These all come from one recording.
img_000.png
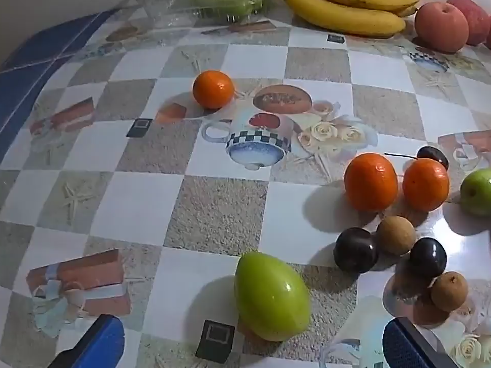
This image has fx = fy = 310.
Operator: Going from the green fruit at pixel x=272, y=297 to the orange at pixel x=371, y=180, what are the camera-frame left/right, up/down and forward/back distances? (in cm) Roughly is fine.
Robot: 6 centimetres to the right, 6 centimetres up, 3 centimetres forward
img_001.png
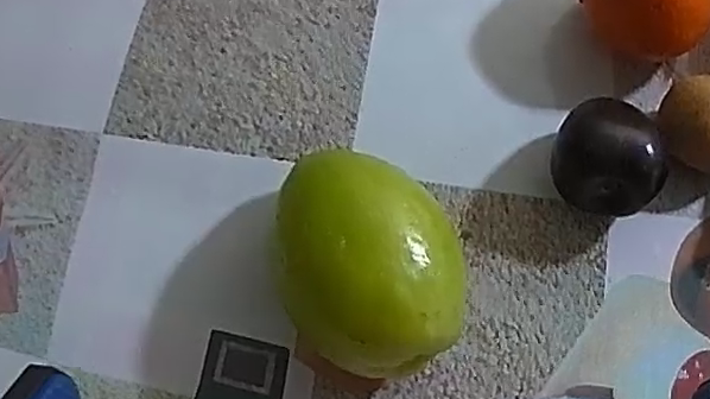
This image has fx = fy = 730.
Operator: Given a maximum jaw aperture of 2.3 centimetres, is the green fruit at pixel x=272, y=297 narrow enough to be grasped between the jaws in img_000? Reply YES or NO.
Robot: NO
